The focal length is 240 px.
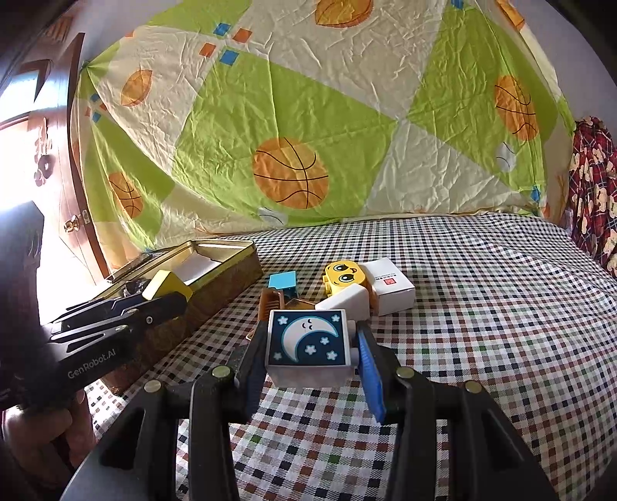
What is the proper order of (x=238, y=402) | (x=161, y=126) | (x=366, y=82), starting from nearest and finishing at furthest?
(x=238, y=402) → (x=366, y=82) → (x=161, y=126)

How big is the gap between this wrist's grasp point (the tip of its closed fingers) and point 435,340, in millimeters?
124

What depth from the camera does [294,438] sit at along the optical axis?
127 millimetres

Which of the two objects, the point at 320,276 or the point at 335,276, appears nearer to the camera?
the point at 335,276

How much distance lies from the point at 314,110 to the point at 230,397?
1.559 ft

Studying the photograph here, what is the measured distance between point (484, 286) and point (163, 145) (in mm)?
699

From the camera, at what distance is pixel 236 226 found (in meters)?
0.568

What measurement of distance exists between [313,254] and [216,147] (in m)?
0.327

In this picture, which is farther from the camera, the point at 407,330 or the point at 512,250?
the point at 512,250

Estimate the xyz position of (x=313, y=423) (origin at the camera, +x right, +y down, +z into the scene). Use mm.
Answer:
(1, 108, 136)

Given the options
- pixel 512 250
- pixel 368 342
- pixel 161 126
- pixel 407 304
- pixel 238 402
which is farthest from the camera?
pixel 161 126

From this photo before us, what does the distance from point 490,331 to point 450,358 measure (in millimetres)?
56

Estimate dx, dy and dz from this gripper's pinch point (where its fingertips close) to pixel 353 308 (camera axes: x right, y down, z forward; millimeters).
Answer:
(36, 2, 78)

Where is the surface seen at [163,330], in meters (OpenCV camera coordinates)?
(-0.161, 0.071, 0.215)

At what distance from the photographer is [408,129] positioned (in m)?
0.379

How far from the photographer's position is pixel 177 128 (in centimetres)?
43.1

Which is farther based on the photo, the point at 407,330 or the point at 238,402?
the point at 407,330

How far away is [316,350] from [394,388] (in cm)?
4.1

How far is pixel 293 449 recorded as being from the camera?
0.390ft

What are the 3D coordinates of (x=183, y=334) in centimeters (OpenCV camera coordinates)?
(-14.8, 8.0, 23.9)

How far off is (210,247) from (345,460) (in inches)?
16.01

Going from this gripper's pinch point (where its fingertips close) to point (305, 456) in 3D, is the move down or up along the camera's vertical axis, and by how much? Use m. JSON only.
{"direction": "down", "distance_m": 0.084}

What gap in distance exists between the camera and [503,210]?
39.6 centimetres

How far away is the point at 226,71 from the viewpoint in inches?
14.26

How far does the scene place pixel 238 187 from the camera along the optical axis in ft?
1.599

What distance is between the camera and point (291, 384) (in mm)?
105

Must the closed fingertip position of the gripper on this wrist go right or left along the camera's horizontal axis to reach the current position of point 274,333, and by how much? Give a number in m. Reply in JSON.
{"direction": "left", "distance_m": 0.019}
